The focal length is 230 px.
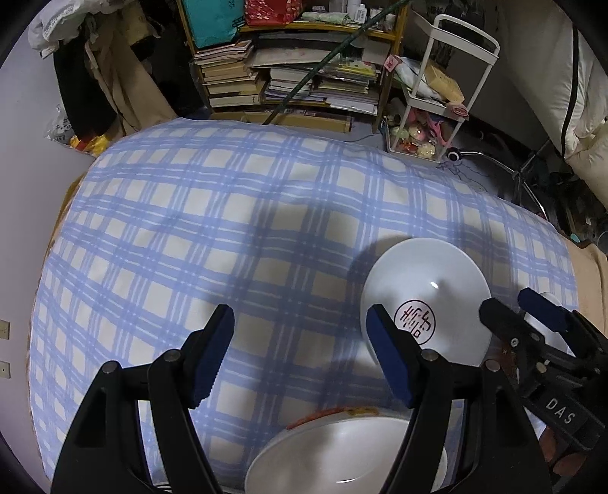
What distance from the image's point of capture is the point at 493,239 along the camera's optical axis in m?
0.210

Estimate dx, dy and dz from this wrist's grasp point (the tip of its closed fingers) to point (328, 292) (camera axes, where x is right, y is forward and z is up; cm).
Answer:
(2.3, 5.9, -0.2)

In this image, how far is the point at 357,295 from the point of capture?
192 millimetres

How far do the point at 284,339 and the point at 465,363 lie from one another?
14.5 centimetres

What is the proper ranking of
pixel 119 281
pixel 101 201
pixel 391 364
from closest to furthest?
1. pixel 391 364
2. pixel 119 281
3. pixel 101 201

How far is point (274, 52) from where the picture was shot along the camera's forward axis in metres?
0.601

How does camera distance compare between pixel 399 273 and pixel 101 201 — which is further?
pixel 101 201

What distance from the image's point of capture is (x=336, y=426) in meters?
0.101

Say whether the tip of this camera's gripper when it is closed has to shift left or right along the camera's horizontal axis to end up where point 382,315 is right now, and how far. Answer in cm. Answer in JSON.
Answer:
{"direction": "right", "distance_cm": 3.8}

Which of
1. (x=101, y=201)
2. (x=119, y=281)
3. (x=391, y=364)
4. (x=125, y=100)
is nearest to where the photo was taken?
(x=391, y=364)

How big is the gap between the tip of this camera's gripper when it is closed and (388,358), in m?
0.061

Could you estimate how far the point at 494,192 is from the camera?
72.7 centimetres

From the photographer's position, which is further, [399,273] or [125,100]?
[125,100]

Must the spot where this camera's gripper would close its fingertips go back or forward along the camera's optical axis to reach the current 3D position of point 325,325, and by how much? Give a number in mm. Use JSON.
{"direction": "forward", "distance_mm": 48}

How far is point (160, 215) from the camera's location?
0.725 feet

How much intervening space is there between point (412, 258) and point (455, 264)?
0.040 m

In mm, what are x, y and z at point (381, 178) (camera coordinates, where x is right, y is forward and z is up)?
(87, 236, 74)

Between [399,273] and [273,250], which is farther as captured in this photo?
[273,250]

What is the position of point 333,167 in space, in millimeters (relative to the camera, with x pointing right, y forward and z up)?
(34, 237, 84)

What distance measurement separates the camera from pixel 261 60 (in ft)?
2.001

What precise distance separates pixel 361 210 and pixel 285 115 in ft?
2.539

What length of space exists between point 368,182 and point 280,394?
21.5cm

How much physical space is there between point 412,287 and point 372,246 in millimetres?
53

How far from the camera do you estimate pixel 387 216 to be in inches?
8.58

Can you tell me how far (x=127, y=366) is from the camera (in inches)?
6.19

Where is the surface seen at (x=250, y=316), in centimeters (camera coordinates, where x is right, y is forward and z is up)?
(-4.0, 17.8, -5.5)

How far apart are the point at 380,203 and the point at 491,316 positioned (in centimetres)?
15.1
